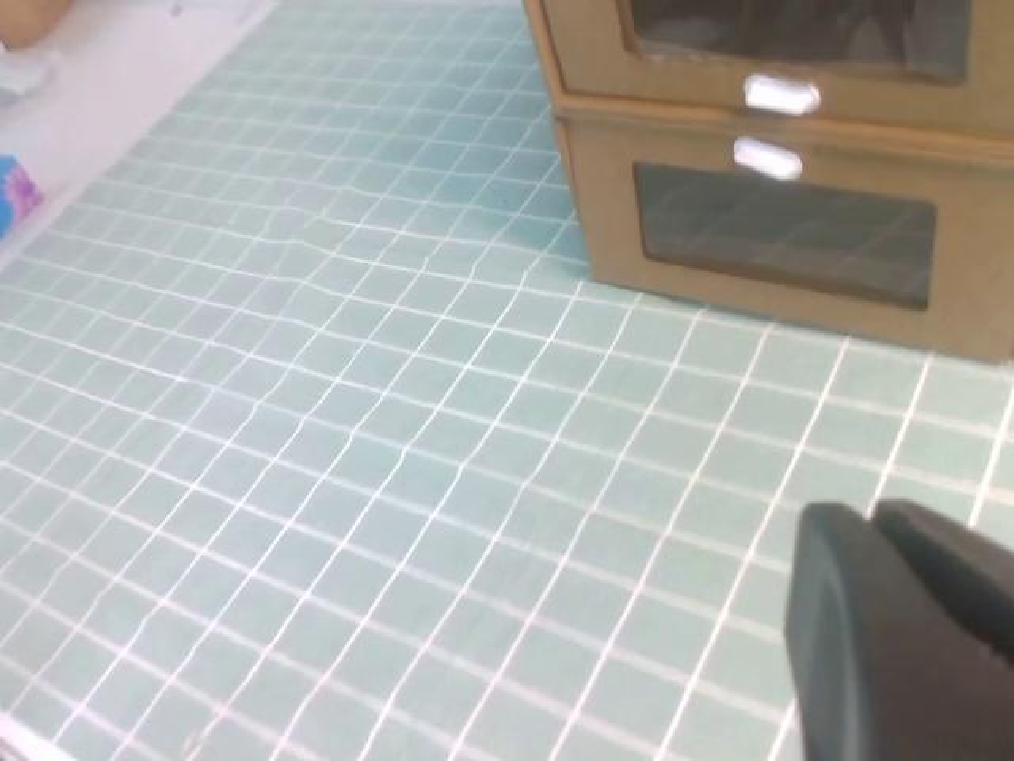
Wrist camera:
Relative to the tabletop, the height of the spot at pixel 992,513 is 0.0 cm.
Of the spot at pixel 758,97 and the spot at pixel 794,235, the spot at pixel 794,235 is lower.
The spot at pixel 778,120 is 14.8 cm above the tabletop.
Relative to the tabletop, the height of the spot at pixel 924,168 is 12.9 cm.
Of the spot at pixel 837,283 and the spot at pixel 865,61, the spot at pixel 837,283 is lower.
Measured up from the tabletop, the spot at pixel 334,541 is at 0.0 cm.
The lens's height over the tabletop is 44.7 cm.
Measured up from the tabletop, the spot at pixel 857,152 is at 13.5 cm.
